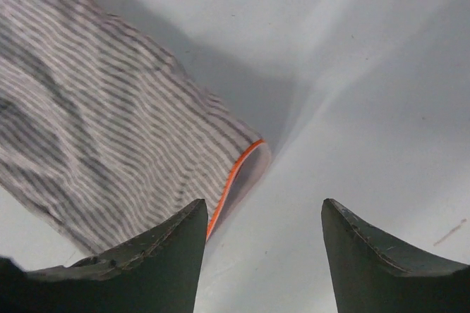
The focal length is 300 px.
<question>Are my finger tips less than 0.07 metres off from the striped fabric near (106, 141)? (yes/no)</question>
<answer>No</answer>
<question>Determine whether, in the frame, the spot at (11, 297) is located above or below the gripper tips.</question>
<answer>Below</answer>
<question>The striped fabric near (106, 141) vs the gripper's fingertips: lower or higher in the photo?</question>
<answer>Higher</answer>
